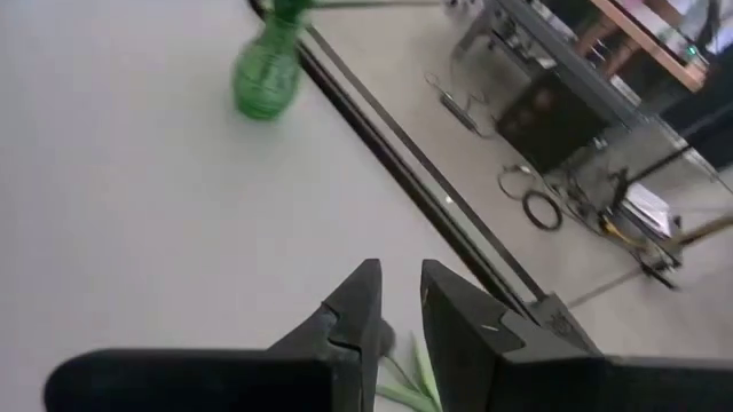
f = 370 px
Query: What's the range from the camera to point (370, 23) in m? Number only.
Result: 2.357
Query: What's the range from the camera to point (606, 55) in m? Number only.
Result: 2.154
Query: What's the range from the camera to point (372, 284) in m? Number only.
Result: 0.084
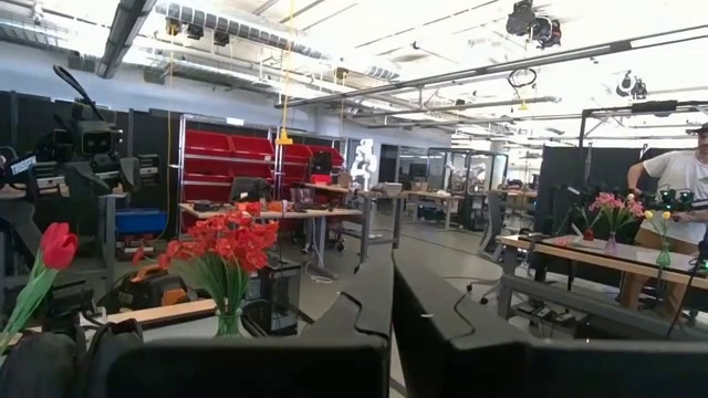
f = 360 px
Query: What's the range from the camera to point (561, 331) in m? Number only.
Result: 2.458
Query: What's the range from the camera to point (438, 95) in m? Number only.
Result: 5.353
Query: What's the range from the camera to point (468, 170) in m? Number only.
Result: 5.412
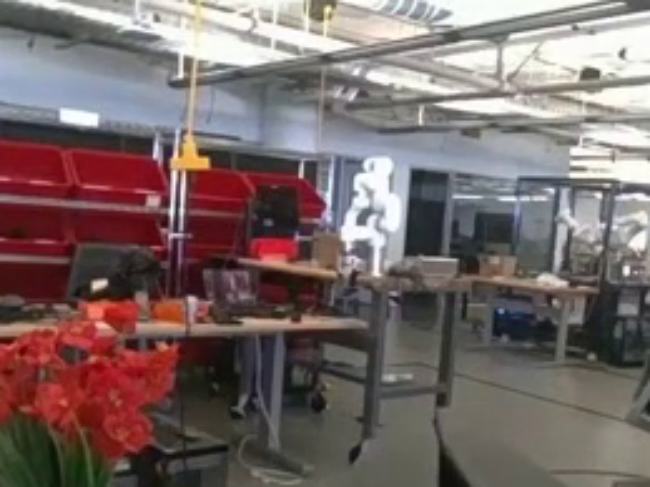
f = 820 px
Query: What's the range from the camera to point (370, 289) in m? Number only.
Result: 3.967
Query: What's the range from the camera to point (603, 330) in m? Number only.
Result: 5.726
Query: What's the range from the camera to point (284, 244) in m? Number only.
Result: 4.605
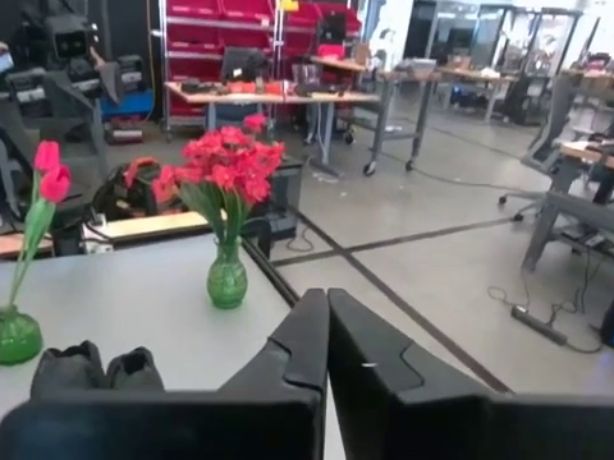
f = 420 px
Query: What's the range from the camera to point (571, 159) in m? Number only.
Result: 2.456
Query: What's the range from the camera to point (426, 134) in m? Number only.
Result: 5.284
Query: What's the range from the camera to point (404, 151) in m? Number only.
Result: 4.578
